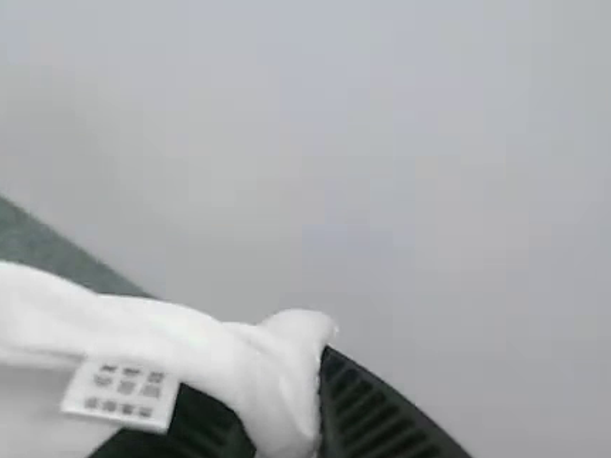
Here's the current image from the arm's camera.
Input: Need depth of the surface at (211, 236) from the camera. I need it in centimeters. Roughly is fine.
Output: 52
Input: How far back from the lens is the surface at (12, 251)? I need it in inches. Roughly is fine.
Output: 20
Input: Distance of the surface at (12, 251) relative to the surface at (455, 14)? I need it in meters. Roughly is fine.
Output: 0.36
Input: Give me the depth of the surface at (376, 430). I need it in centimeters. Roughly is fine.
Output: 10
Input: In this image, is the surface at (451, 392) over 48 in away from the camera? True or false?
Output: False
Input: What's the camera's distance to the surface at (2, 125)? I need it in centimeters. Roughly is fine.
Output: 50
